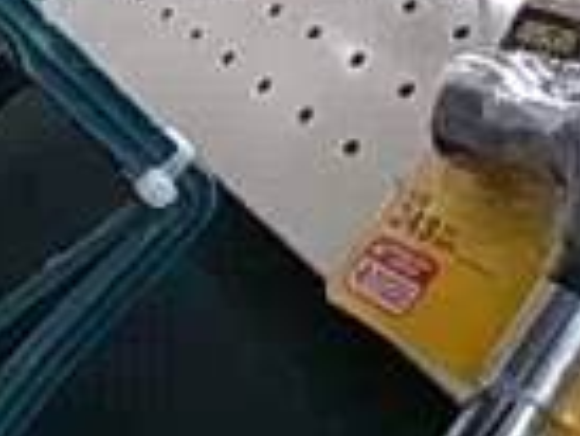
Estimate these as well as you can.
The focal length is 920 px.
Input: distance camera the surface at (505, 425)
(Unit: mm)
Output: 157 millimetres.
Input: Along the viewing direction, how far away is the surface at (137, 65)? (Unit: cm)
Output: 42 centimetres.
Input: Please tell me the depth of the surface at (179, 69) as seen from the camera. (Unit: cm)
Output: 40 centimetres.
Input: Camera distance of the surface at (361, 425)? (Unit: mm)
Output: 282 millimetres.
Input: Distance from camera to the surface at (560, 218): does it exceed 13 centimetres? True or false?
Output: True.
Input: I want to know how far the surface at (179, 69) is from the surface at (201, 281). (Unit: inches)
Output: 4 inches.
